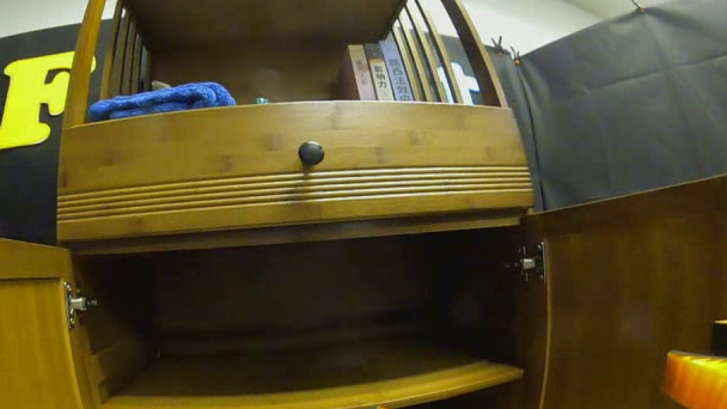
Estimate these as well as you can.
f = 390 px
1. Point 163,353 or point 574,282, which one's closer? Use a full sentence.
Comparing point 574,282 with point 163,353, the nearer to the camera is point 574,282.
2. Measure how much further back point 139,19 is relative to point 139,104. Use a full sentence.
The depth offset of point 139,19 relative to point 139,104 is 21.1 centimeters.
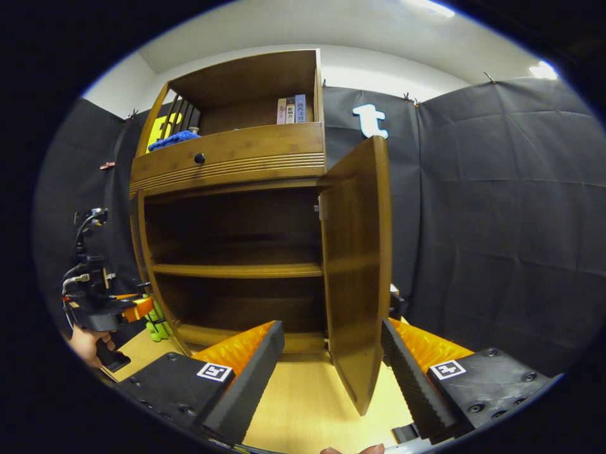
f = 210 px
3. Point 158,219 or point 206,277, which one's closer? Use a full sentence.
Comparing point 206,277 with point 158,219, the nearer to the camera is point 206,277.
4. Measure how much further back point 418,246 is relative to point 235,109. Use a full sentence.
The depth offset of point 418,246 relative to point 235,109 is 27.2 centimeters.
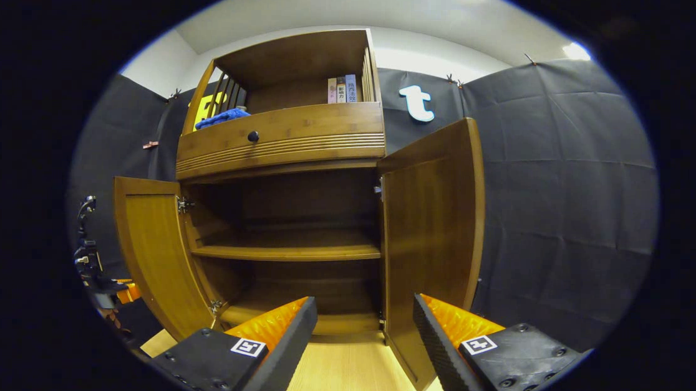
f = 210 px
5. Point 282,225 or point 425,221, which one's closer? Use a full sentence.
Comparing point 425,221 with point 282,225, the nearer to the camera is point 425,221.
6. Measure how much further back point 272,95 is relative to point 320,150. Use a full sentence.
The depth offset of point 272,95 relative to point 320,150 is 40.7 centimeters.
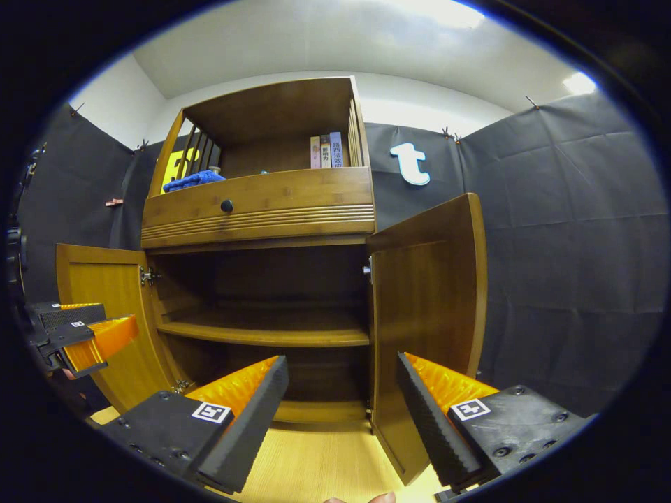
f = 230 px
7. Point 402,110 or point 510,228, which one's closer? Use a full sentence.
Comparing point 510,228 with point 402,110, the nearer to the camera is point 510,228.
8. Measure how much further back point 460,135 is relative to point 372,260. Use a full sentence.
The depth offset of point 460,135 relative to point 372,260 is 73.4 centimeters.
